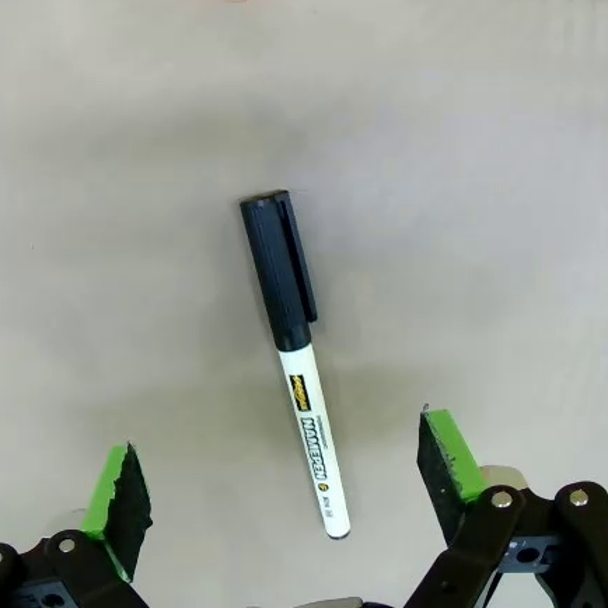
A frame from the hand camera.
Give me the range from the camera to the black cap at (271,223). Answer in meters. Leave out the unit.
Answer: 0.158
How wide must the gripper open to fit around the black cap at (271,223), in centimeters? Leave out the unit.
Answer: 1.6
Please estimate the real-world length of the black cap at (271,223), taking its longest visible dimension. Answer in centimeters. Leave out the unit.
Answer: 5.2
